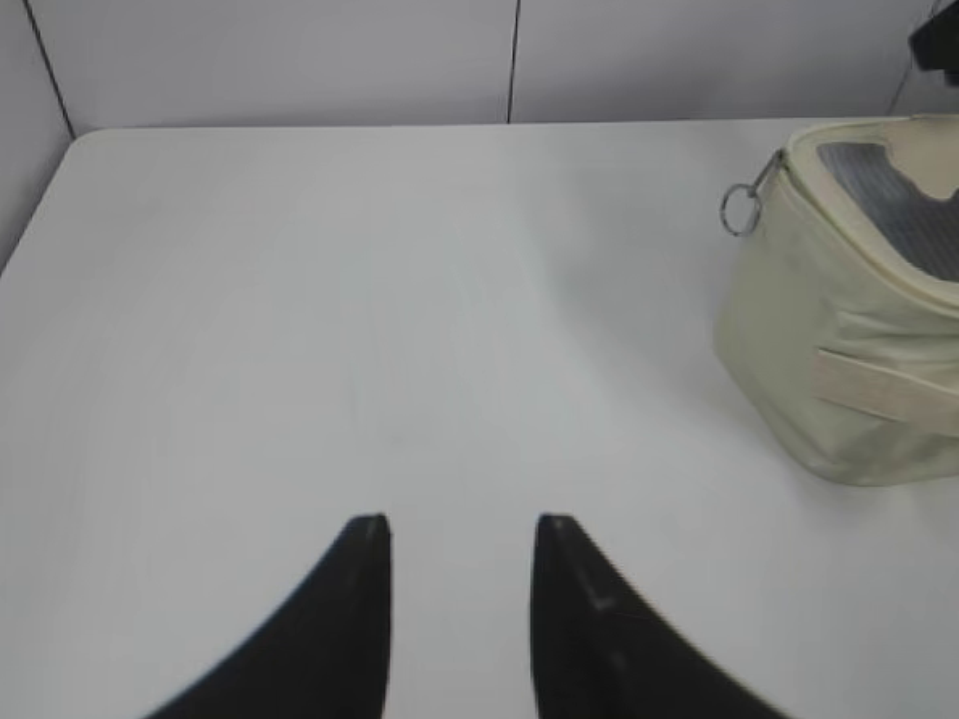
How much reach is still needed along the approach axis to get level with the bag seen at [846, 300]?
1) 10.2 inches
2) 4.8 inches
1
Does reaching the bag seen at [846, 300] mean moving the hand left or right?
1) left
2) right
2
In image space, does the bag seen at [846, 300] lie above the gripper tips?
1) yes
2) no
1
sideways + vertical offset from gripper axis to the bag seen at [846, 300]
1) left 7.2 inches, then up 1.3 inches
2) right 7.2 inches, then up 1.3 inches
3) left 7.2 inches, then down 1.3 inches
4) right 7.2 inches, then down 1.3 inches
4
